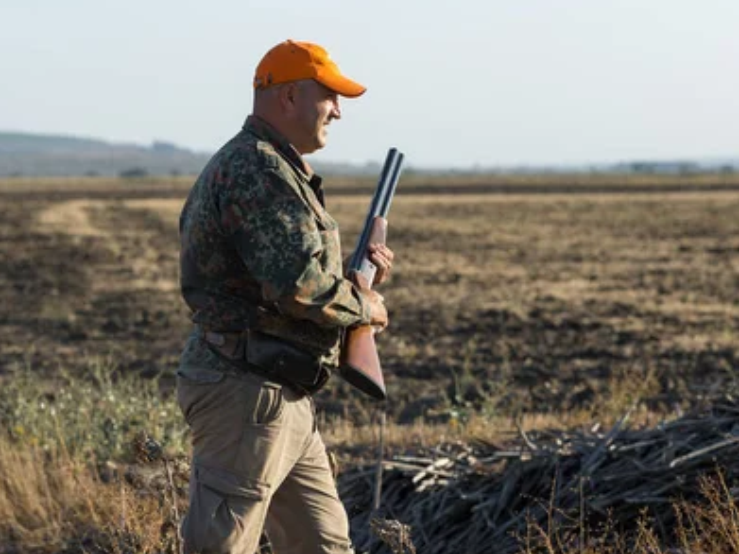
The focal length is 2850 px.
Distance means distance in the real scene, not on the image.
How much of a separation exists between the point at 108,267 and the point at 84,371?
29906mm

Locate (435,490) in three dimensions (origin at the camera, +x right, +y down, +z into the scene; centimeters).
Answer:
(31, 99, 1320)

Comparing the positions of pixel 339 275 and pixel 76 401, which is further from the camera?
pixel 76 401

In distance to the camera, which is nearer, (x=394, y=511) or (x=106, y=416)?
(x=394, y=511)

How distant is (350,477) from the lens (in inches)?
554

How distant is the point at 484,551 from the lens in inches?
487

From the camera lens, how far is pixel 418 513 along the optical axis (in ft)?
42.5

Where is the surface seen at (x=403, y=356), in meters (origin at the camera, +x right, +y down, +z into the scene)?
(0.37, 0.87, 31.13)

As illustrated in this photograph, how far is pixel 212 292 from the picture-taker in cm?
817

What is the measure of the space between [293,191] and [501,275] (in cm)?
4512

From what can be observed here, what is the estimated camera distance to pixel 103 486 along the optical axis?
1494 cm

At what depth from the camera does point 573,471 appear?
506 inches

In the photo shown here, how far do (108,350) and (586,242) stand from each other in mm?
39873

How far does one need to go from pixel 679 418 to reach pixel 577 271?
40.7 meters

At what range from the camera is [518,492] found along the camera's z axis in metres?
12.8

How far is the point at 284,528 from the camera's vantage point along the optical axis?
8.57 m

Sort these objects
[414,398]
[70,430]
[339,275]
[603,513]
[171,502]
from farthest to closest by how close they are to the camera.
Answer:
1. [414,398]
2. [70,430]
3. [603,513]
4. [339,275]
5. [171,502]

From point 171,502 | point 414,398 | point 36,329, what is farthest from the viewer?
point 36,329

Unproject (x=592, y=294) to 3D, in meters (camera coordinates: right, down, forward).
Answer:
(3.48, 0.27, 44.62)

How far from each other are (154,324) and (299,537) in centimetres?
3009

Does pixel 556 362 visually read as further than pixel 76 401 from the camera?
Yes

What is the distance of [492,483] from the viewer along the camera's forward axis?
13.1 meters

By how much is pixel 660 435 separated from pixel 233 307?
201 inches
